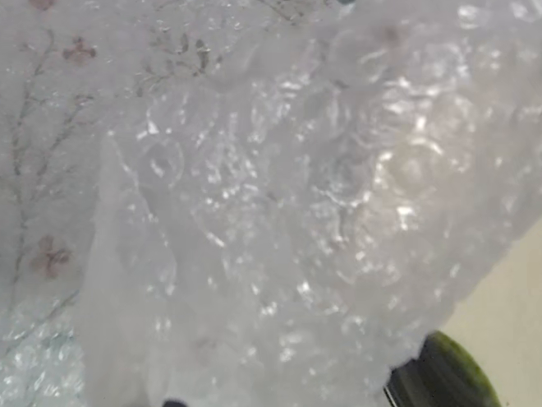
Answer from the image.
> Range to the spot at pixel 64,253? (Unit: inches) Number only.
7.7
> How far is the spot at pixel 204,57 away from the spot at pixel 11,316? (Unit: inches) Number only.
4.5
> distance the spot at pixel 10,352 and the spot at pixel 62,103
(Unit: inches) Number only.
3.4
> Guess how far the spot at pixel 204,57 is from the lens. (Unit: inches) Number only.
8.4
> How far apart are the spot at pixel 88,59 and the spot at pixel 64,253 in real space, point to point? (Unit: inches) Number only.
2.8
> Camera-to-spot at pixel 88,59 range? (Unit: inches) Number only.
8.0
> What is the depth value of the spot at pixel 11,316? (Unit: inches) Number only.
7.4
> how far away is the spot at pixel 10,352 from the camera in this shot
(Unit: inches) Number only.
7.4
